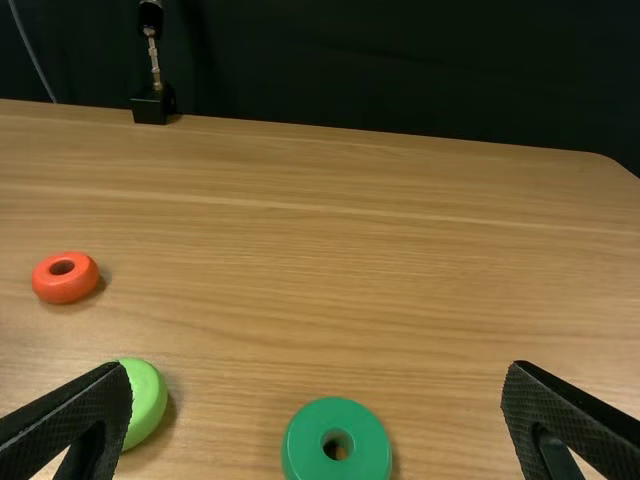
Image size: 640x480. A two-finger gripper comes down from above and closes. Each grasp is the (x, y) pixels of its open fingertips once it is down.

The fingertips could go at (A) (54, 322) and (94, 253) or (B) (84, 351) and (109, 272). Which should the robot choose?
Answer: A

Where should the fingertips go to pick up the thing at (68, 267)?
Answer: [[19, 301], [113, 269]]

